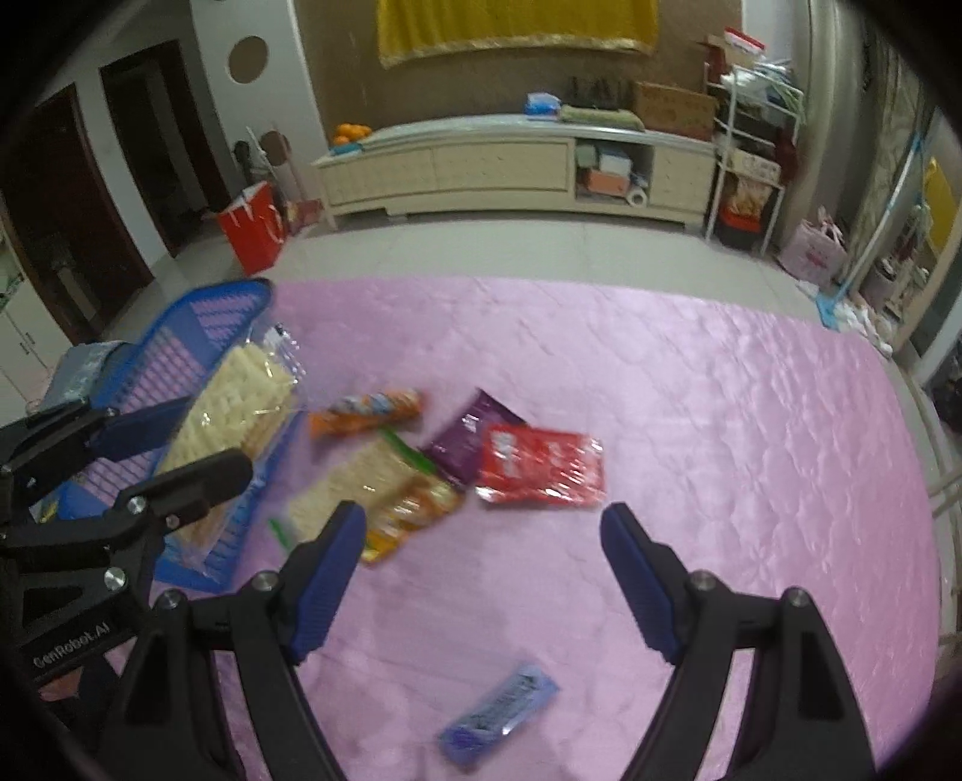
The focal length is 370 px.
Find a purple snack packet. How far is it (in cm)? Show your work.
Position in the image: (456, 449)
Opposite edges: (441, 472), (505, 406)
Apparent span = √((505 − 441)² + (472 − 406)²) = 92 px
Actual span ≈ 7.3 cm
Depth = focal length × actual span ÷ apparent span = 370 × 7.3 ÷ 92 = 29.4 cm
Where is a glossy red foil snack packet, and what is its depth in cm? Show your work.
Position in the image: (526, 465)
Opposite edges: (481, 463), (603, 468)
Apparent span = √((603 − 481)² + (468 − 463)²) = 122 px
Actual span ≈ 9.2 cm
Depth = focal length × actual span ÷ apparent span = 370 × 9.2 ÷ 122 = 27.9 cm
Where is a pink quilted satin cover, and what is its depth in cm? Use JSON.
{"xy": [756, 440], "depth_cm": 25.9}
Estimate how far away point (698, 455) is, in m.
0.261
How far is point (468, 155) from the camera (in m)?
1.197
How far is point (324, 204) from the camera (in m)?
1.431
